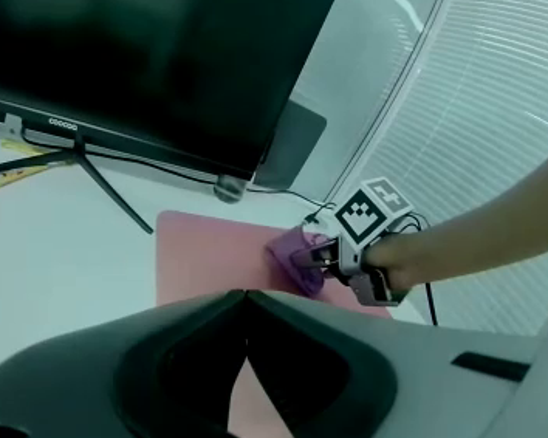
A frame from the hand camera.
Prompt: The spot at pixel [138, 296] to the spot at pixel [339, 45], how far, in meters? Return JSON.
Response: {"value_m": 0.692}

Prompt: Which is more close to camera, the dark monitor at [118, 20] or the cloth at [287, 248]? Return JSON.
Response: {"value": "dark monitor"}

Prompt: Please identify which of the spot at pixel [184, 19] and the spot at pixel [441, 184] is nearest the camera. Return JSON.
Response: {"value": "spot at pixel [184, 19]"}

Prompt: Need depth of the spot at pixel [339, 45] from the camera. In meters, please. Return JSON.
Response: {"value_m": 0.505}

